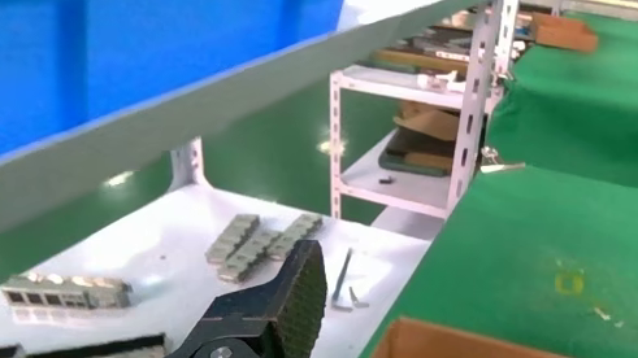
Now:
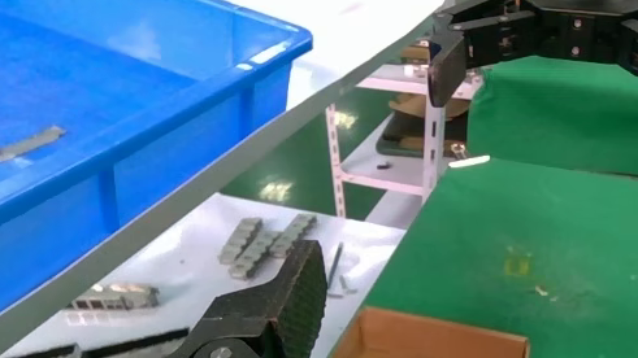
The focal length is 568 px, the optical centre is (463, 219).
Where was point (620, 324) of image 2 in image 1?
out of view
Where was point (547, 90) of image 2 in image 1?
[576, 105]
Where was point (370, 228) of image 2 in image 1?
[385, 236]
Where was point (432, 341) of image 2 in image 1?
out of view
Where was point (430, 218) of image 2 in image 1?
[463, 223]
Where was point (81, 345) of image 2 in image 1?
[26, 348]
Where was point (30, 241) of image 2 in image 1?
out of view
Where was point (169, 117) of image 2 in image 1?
out of view
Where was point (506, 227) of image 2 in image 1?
[552, 239]
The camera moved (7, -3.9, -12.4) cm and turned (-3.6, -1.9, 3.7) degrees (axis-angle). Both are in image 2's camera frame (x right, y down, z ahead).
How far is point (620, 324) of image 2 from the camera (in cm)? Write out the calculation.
Same point in image 1: out of view, so can't triangulate
Depth by eye ≈ 66.0 cm
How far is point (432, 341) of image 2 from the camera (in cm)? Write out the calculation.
Same point in image 1: out of view, so can't triangulate
Depth by eye ≈ 59.0 cm
